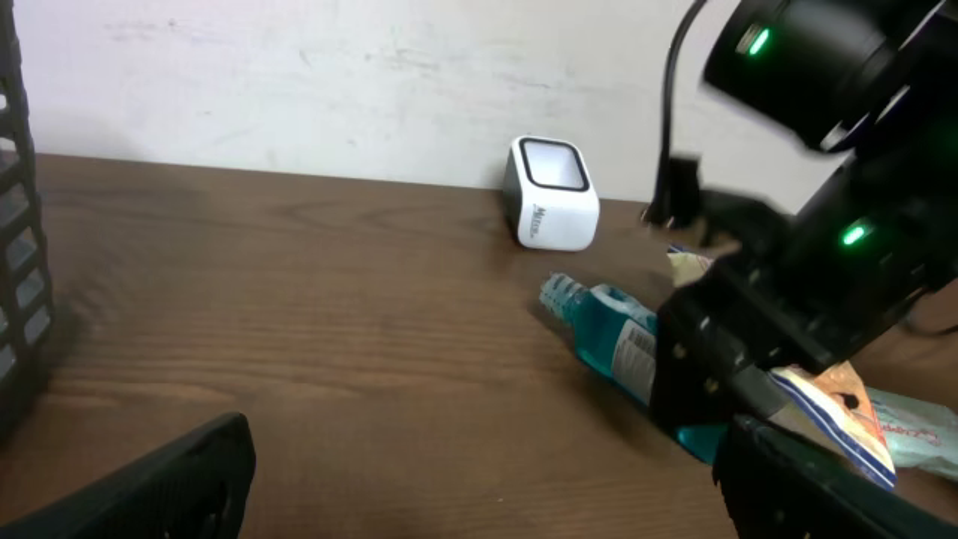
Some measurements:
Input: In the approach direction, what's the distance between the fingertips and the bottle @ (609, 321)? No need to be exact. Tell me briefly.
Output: 22 centimeters from the fingertips.
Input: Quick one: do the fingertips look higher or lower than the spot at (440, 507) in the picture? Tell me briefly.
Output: In the picture, the fingertips appear higher than the spot at (440, 507).
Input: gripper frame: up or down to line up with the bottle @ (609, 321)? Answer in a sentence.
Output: Shift down.
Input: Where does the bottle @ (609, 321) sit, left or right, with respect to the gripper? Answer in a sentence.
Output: That's right.
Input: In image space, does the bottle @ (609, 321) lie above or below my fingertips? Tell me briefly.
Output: The bottle @ (609, 321) appears above the fingertips in the image.
